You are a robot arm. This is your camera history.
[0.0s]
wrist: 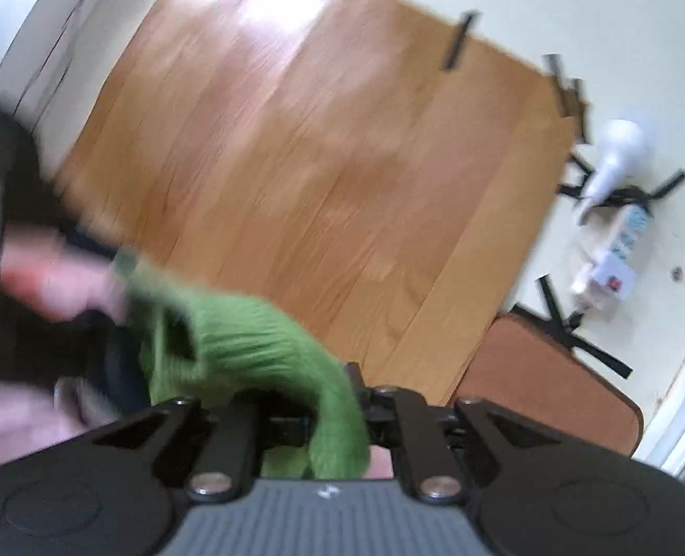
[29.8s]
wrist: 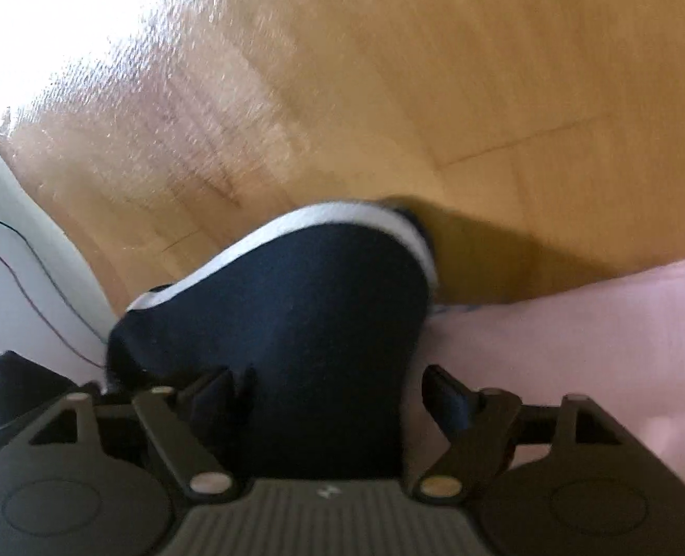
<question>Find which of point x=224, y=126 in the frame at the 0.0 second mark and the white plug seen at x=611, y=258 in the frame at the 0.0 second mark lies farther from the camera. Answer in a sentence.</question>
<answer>Out of point x=224, y=126 in the frame at the 0.0 second mark and the white plug seen at x=611, y=258 in the frame at the 0.0 second mark, the one further from the camera is point x=224, y=126 in the frame at the 0.0 second mark.</answer>
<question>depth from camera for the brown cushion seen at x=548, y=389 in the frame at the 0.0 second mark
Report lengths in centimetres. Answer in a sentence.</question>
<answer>Along the camera's viewing axis, the brown cushion seen at x=548, y=389 in the frame at the 0.0 second mark is 40.5 centimetres out.</answer>
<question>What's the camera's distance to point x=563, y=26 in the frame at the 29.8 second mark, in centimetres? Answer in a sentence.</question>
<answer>The distance from the camera to point x=563, y=26 in the frame at the 29.8 second mark is 11.1 centimetres.</answer>
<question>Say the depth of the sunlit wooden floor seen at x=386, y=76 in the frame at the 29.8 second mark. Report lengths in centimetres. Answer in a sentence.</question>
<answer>The sunlit wooden floor seen at x=386, y=76 in the frame at the 29.8 second mark appears at a camera distance of 15.4 centimetres.</answer>
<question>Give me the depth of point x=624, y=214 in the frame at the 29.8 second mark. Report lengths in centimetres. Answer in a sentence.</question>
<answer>Looking through the camera, point x=624, y=214 in the frame at the 29.8 second mark is about 14.7 centimetres away.</answer>
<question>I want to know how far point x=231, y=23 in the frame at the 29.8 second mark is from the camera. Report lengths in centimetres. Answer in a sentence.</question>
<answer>Relative to the camera, point x=231, y=23 in the frame at the 29.8 second mark sits at a depth of 15.7 centimetres.</answer>
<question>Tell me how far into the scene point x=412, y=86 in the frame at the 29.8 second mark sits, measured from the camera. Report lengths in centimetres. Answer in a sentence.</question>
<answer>Point x=412, y=86 in the frame at the 29.8 second mark lies at roughly 15.4 centimetres from the camera.</answer>
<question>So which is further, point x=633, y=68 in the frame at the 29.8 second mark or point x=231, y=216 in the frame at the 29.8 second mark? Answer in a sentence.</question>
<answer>Of the two, point x=633, y=68 in the frame at the 29.8 second mark and point x=231, y=216 in the frame at the 29.8 second mark, the farther is point x=231, y=216 in the frame at the 29.8 second mark.</answer>
